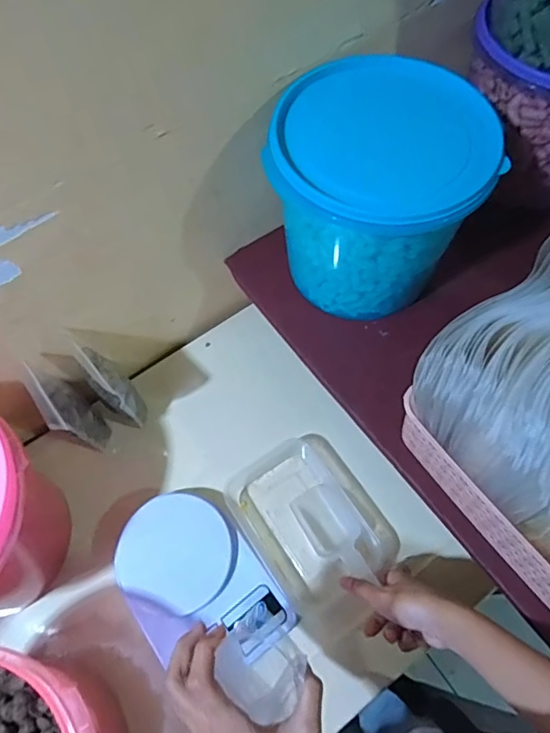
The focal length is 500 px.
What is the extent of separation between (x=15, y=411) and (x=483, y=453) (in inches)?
19.70

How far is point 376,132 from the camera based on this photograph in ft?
1.577

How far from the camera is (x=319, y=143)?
473 mm

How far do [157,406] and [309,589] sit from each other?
30.3 cm

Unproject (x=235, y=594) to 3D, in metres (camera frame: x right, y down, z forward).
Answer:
(-0.042, 0.246, 0.543)

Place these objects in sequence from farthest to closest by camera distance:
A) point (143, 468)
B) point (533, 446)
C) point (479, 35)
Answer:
point (143, 468), point (479, 35), point (533, 446)

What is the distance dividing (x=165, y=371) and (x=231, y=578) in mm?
289

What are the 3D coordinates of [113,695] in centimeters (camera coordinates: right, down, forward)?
(-16.5, 33.7, 51.6)

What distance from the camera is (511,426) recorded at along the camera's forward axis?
14.90 inches

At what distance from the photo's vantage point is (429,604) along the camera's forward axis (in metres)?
0.438

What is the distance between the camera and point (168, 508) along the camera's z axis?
567 mm

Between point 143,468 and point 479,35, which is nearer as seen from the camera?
point 479,35

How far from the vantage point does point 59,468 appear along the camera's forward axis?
616 mm

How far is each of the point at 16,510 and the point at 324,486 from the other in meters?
0.330

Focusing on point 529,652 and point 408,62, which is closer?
point 529,652

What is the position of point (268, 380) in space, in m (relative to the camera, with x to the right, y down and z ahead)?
(-0.009, 0.019, 0.680)

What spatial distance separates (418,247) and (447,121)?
12.0 cm

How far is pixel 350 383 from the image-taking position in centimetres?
54.5

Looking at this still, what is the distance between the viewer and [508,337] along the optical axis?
411 millimetres

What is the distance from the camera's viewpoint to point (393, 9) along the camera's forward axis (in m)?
0.502

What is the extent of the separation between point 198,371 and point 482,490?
0.402 m

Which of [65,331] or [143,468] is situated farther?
[143,468]

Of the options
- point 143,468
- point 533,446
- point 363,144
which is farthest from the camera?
point 143,468
